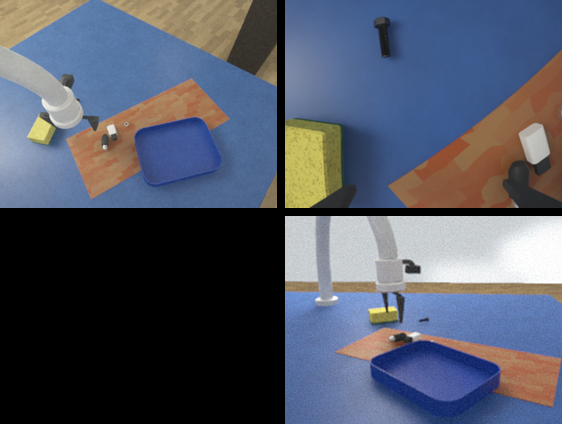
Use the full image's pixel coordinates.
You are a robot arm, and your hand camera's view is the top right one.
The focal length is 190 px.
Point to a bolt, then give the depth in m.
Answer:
(383, 35), 0.145 m

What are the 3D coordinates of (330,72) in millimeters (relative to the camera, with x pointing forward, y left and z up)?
(155, 84, 29)

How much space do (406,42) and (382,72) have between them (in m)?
0.033

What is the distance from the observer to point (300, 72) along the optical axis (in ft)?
0.505

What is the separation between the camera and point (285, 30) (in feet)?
0.491

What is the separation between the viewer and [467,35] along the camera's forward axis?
15.8 centimetres

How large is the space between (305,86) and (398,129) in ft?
0.324

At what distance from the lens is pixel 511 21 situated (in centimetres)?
15.8

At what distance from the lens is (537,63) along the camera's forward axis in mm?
162

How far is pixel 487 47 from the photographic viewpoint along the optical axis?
0.522ft

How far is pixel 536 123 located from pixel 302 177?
213mm

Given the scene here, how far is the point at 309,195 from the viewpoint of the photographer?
0.403 feet

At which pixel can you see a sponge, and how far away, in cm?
(307,160), 12.1 cm

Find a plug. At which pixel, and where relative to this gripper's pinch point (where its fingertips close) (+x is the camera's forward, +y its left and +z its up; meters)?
[518, 174], offset (0.023, -0.080, -0.003)

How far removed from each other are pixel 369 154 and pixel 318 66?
0.314 ft

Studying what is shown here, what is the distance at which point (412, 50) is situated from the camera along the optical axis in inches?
6.18

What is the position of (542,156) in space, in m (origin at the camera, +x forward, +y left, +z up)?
(0.149, -0.112, -0.049)
